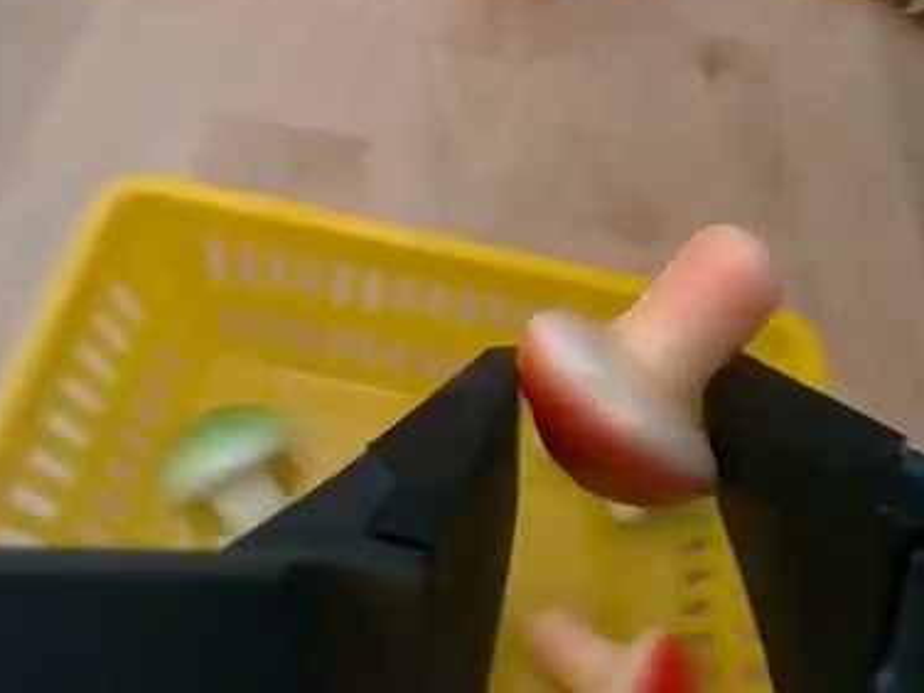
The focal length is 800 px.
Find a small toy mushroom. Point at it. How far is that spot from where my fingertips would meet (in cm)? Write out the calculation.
Where the fingertips would meet: at (613, 397), depth ≈ 11.0 cm
Small toy mushroom: at (632, 369), depth ≈ 9.7 cm
Forward = object depth - fingertip depth = 9.7 - 11.0 = -1.3 cm
Right of the fingertips ≈ 0.1 cm
Down from the fingertips ≈ -0.6 cm
Total distance = √(forward² + right² + down²) = √((-1.3)² + 0.1² + (-0.6)²) = 1.4 cm
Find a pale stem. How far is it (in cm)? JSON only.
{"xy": [701, 291], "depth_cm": 10.1}
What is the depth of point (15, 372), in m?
0.14
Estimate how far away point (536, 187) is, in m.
0.25
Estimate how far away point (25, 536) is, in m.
0.14
